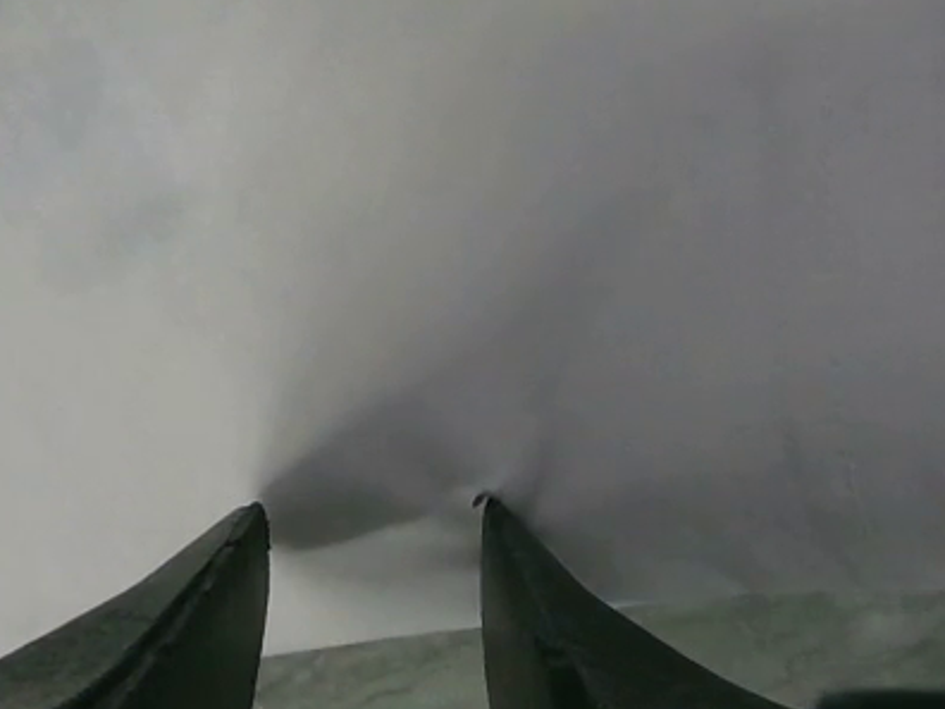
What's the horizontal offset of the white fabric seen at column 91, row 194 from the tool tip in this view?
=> left by 4.1 centimetres
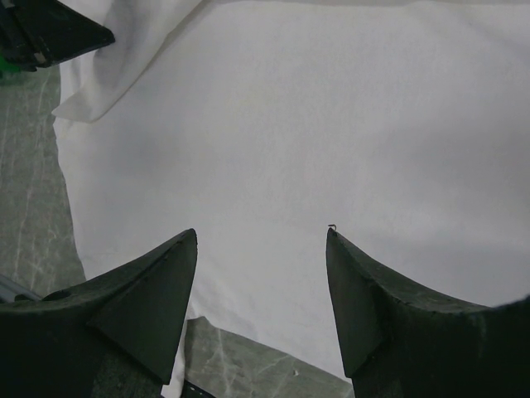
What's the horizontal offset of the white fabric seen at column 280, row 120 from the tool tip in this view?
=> right by 1.2 centimetres
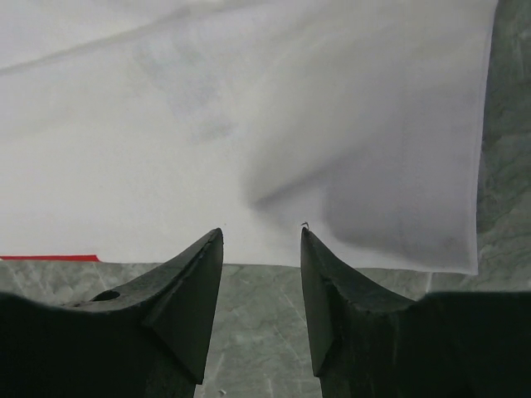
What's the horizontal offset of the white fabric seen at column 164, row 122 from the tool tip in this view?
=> left by 5.1 centimetres
